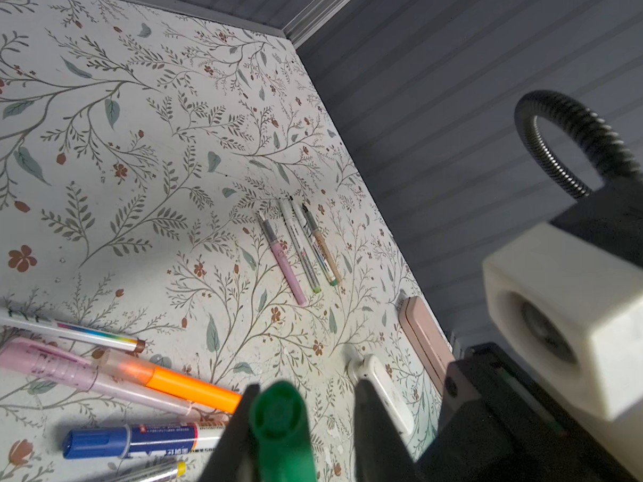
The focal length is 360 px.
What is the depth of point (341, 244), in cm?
58.3
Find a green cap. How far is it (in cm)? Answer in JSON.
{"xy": [282, 435], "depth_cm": 7.3}
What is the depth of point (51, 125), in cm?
29.8
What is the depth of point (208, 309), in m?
0.34
